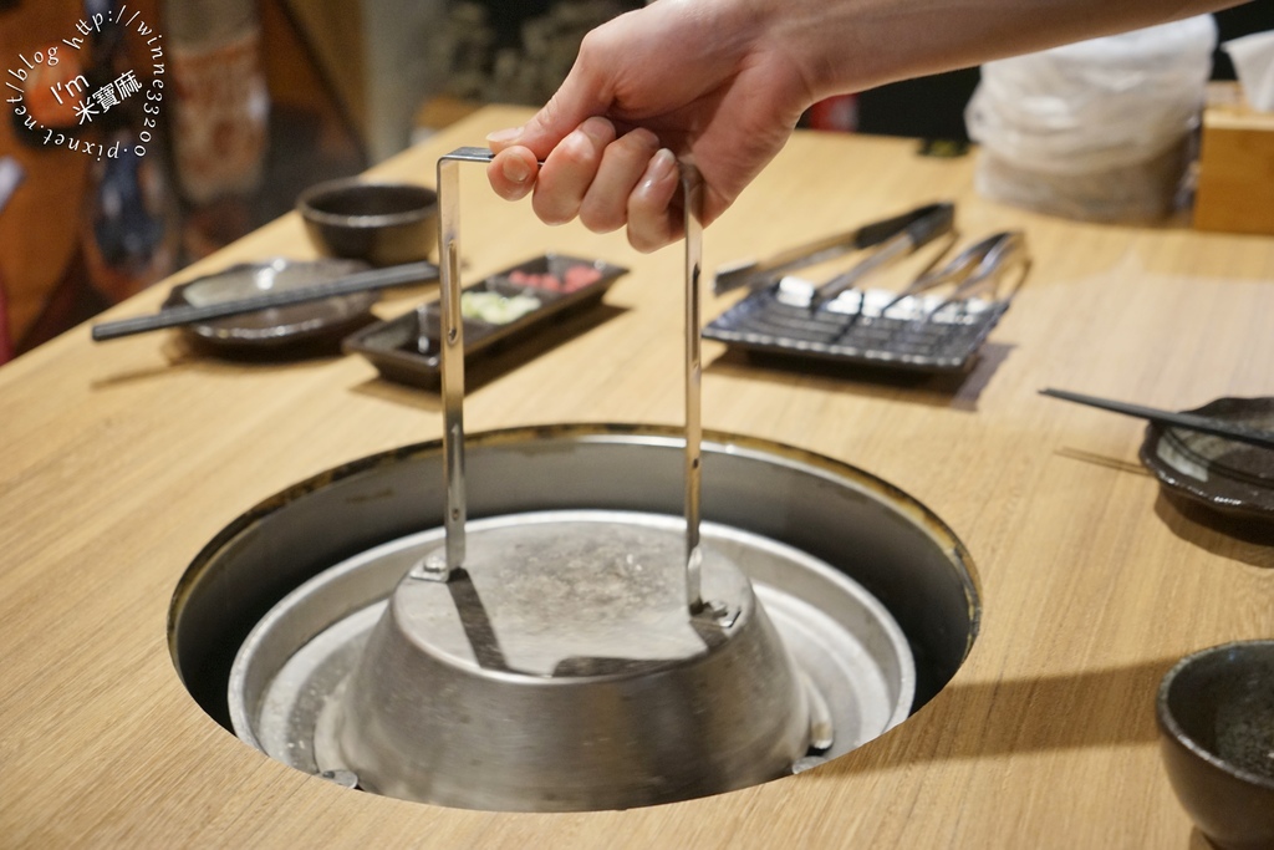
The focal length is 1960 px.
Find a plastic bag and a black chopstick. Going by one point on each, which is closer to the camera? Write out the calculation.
Plastic bag: at (1095, 122), depth ≈ 135.7 cm
Black chopstick: at (269, 300), depth ≈ 114.2 cm
Compare the depths: 114.2 < 135.7
Closer to the camera: black chopstick
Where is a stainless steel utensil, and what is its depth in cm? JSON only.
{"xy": [569, 637], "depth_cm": 88.8}
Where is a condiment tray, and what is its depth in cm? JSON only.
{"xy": [484, 315], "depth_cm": 115.8}
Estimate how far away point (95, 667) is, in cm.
87.4
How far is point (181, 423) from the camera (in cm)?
106.7
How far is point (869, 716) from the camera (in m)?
0.969
